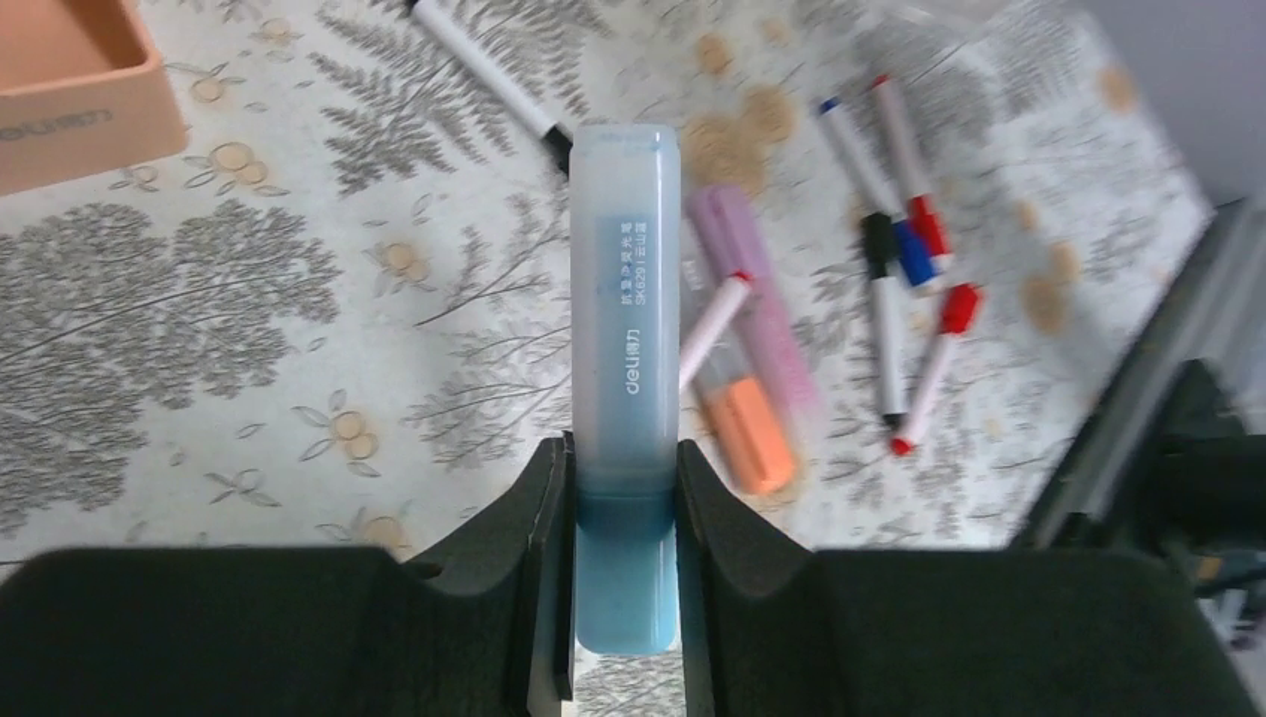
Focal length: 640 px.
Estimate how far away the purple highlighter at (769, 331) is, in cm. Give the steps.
True size ≈ 11.2 cm
Edges: (709, 187), (809, 425)
Apparent size = √((809 − 709)² + (425 − 187)²) = 258 px
Depth = focal length × true size ÷ apparent size = 640 × 11.2 ÷ 258 = 27.8 cm
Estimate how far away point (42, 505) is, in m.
0.171
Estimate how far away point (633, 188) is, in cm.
13.1
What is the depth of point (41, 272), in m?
0.181
